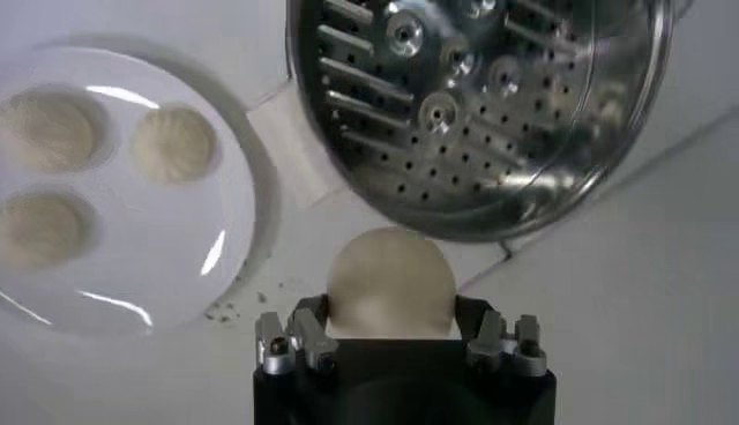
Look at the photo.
- the point at 577,61 depth estimate: 357 millimetres.
- the point at 164,267 distance from viewpoint: 464 millimetres.
- spatial distance the point at 494,49 to the point at 164,267: 443 millimetres.
- depth of the point at 238,344: 514 millimetres.
- the point at 689,180 range from camera: 606 millimetres.
